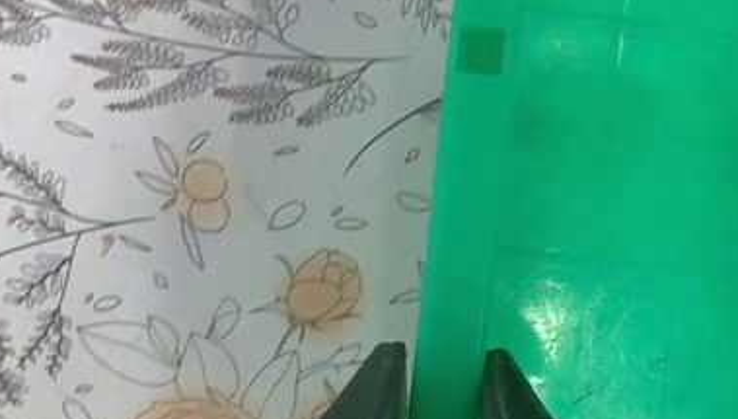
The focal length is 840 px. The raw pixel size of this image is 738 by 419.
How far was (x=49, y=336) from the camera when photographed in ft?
0.690

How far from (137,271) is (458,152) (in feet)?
0.371

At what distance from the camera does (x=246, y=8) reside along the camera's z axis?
0.206 metres

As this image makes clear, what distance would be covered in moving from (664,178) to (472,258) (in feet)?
0.263

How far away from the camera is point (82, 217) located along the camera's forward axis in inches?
8.24

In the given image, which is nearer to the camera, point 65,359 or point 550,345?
point 550,345

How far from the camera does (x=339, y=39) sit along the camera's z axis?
0.669 ft

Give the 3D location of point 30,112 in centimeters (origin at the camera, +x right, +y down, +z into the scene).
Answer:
(-8.0, -2.3, 21.0)

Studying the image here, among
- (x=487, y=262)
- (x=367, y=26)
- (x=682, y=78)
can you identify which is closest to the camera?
(x=487, y=262)

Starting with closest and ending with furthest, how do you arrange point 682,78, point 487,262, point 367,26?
point 487,262
point 682,78
point 367,26

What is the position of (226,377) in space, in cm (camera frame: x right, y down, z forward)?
(-3.4, 4.1, 20.7)

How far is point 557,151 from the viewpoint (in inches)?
7.24

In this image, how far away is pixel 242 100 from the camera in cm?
20.6

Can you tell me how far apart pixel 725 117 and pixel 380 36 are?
0.082m

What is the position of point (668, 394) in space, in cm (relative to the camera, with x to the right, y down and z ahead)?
(7.0, 4.3, 18.6)

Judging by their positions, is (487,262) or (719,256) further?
(719,256)

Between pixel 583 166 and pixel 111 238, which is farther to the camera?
pixel 111 238

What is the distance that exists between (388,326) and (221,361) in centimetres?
4.2

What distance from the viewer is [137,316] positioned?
0.684 ft

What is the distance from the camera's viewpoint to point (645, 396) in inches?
7.33

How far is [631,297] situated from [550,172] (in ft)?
0.112

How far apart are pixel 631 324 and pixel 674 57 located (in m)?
0.060

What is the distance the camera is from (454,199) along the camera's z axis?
0.122 meters
